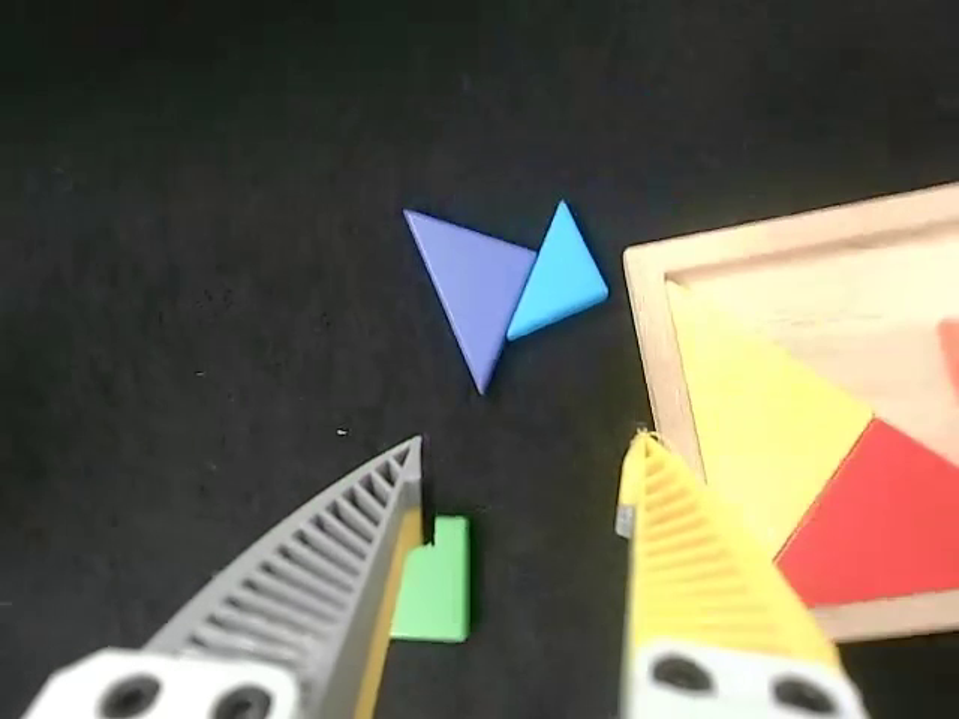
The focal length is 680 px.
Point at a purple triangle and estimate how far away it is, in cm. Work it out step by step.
Pixel: (477, 270)
Endpoints: (442, 302), (532, 265)
Apparent span = √((532 − 442)² + (302 − 265)²) = 97 px
Actual span ≈ 3.1 cm
Distance = focal length × actual span / apparent span = 680 × 3.1 / 97 = 21.7 cm
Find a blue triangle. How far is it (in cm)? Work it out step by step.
Pixel: (564, 285)
Endpoints: (532, 268), (604, 297)
Apparent span = √((604 − 532)² + (297 − 268)²) = 78 px
Actual span ≈ 2.4 cm
Distance = focal length × actual span / apparent span = 680 × 2.4 / 78 = 20.9 cm
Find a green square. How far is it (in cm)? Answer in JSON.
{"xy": [430, 613], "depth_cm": 20.0}
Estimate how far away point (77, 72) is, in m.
0.262
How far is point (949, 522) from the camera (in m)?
0.187
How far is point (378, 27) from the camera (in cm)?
24.4
